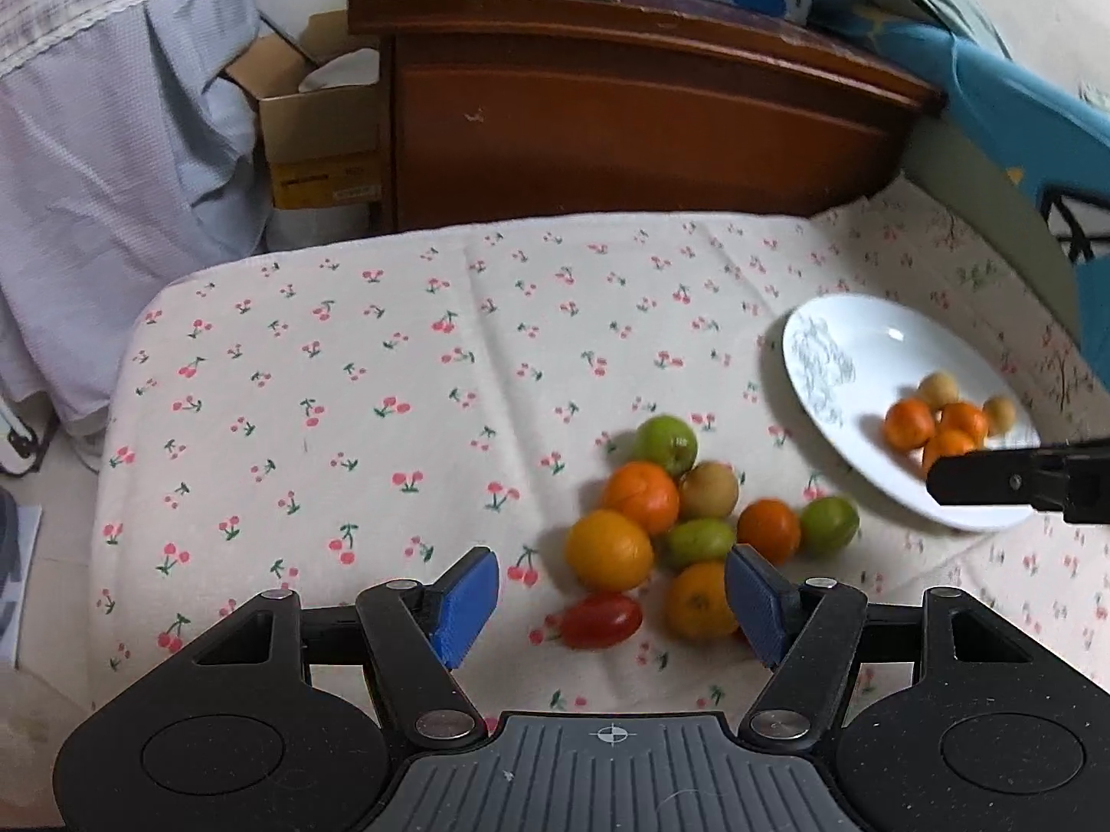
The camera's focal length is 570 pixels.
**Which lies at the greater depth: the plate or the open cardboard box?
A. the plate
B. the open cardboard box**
B

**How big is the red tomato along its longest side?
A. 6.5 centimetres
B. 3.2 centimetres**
B

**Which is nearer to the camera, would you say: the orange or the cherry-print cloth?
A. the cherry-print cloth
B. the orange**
B

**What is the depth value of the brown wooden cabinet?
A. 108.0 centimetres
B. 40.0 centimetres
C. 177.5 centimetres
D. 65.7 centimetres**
B

